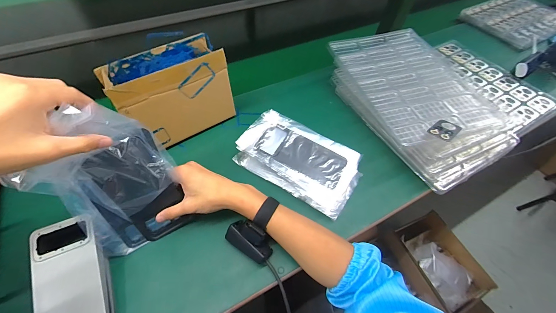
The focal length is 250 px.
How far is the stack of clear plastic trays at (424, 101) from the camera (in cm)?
52.6
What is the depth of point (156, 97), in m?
0.410
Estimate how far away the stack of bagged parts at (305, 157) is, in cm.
44.6
